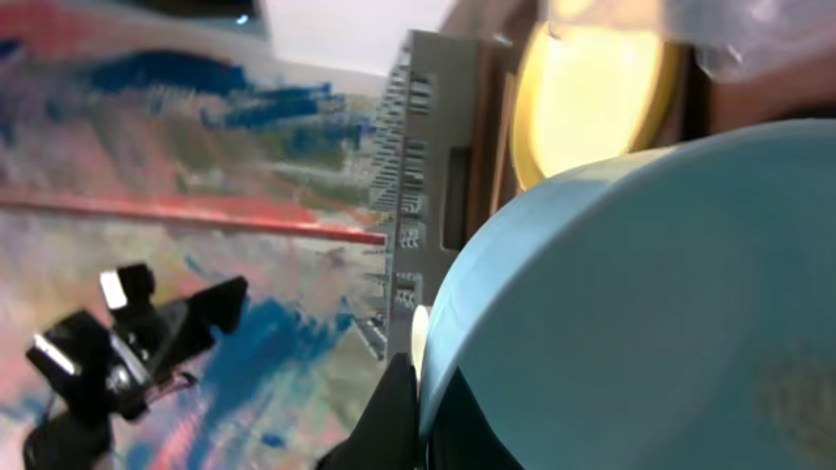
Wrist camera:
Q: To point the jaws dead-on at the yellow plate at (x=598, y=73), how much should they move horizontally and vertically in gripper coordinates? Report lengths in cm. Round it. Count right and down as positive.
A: 14, -5
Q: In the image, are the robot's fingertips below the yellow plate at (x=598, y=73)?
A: yes
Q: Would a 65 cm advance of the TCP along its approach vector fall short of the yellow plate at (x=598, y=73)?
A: no
